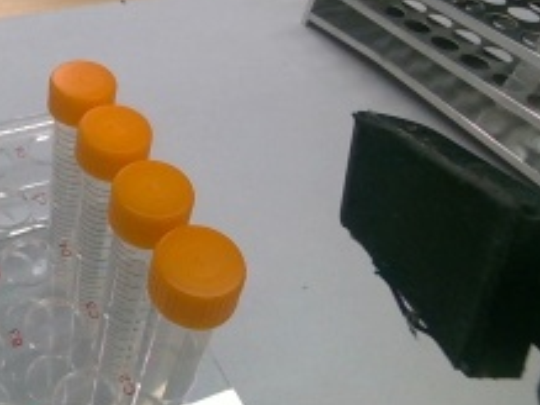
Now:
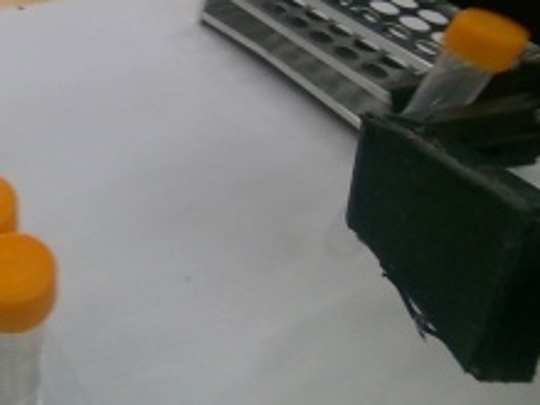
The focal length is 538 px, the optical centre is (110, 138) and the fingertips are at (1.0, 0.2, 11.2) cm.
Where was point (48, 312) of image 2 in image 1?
[233, 310]
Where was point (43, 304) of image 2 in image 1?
[231, 302]
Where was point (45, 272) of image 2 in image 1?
[236, 269]
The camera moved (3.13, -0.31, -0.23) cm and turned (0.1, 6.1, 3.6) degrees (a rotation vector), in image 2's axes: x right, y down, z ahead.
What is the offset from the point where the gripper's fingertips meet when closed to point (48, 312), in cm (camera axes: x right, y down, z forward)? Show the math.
In image 1: (233, 310)
Lens distortion: small
Without the rotation = (233, 310) rotated by (-0.1, -6.1, -3.6) degrees = (184, 302)
Shift in x = 184 - 48 = 136 px
Pixels from centre = 184 - 110 = 74 px
Depth = (focal length × move right - pixels from centre × move ahead) / shift = (538 × 3.13 - 74 × (-0.23)) / 136 = (1683.94 - (-17.02)) / 136 = 1700.96 / 136 = 12.5 cm
Right of the camera = (x - centre x) × depth / focal length = (48 - 110) × 12.5 / 538 = -1.4 cm
Down from the camera = (y - centre y) × depth / focal length = (312 - 138) × 12.5 / 538 = 4.0 cm
From the fingertips = (right, down, depth) - fingertips = (-1.4, 4.0, 12.5) - (1.0, 0.2, 11.2) = (-2.4, 3.8, 1.3) cm
Between the fingers? no
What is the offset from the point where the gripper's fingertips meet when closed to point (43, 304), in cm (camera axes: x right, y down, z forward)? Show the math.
In image 1: (231, 302)
Lens distortion: small
Without the rotation = (231, 302) rotated by (-0.1, -6.1, -3.6) degrees = (182, 294)
Shift in x = 182 - 43 = 139 px
Pixels from centre = 182 - 110 = 72 px
Depth = (focal length × move right - pixels from centre × move ahead) / shift = (538 × 3.13 - 72 × (-0.23)) / 139 = (1683.94 - (-16.56)) / 139 = 1700.5 / 139 = 12.2 cm
Right of the camera = (x - centre x) × depth / focal length = (43 - 110) × 12.2 / 538 = -1.5 cm
Down from the camera = (y - centre y) × depth / focal length = (304 - 138) × 12.2 / 538 = 3.8 cm
From the fingertips = (right, down, depth) - fingertips = (-1.5, 3.8, 12.2) - (1.0, 0.2, 11.2) = (-2.5, 3.6, 1.0) cm
Between the fingers? no
